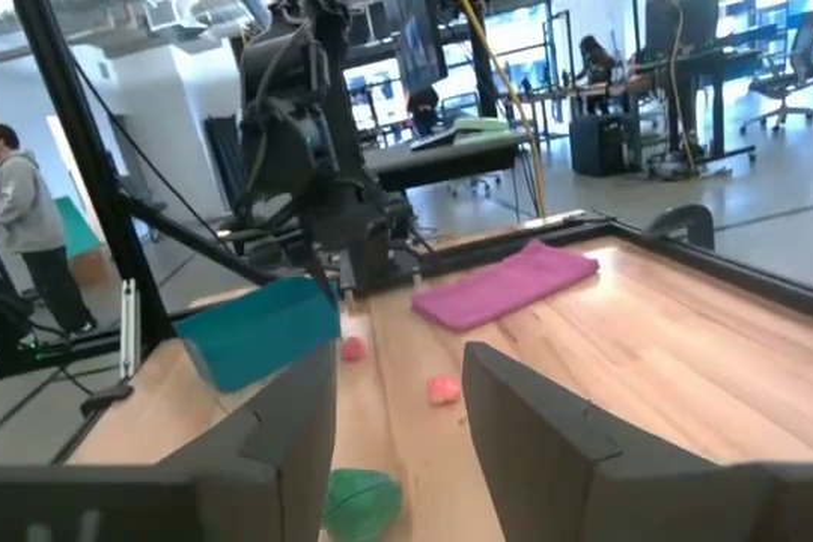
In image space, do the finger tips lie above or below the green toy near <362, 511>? above
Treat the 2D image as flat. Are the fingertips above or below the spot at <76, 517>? above
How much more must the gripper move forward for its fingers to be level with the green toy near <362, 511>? ~130 millimetres
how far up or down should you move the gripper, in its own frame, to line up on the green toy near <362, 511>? 184 millimetres down
